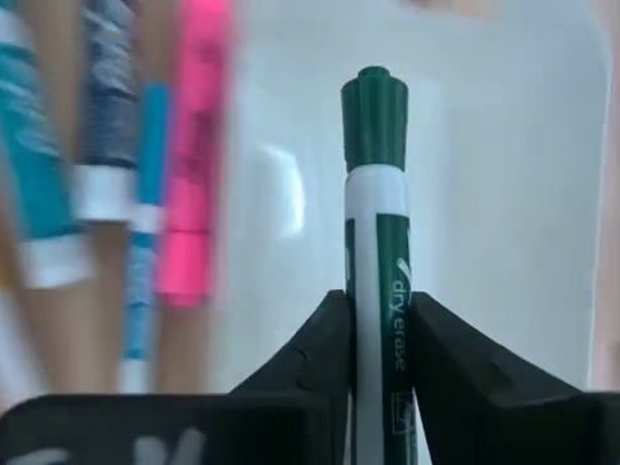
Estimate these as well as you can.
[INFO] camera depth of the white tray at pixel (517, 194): 23.4 centimetres
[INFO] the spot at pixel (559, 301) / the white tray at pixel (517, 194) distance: 7.4 centimetres
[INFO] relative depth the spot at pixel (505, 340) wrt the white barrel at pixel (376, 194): 13.5 centimetres
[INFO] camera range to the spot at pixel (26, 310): 15.5 centimetres
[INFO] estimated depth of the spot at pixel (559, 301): 24.6 centimetres
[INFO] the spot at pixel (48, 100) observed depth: 15.8 centimetres
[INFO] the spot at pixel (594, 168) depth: 25.6 centimetres
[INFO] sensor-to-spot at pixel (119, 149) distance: 15.7 centimetres
